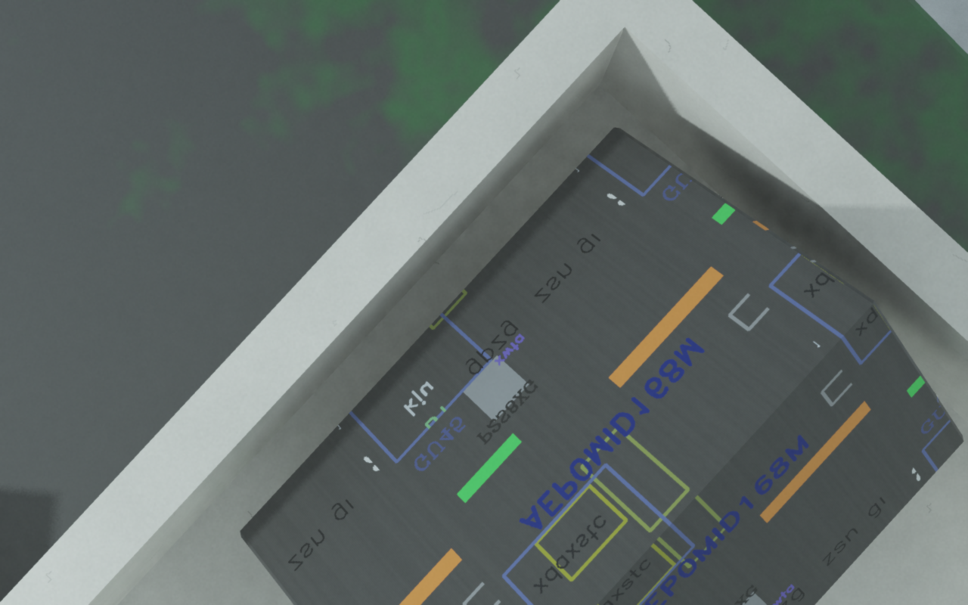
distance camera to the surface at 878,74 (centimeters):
42
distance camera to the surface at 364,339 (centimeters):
41
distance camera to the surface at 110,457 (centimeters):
42
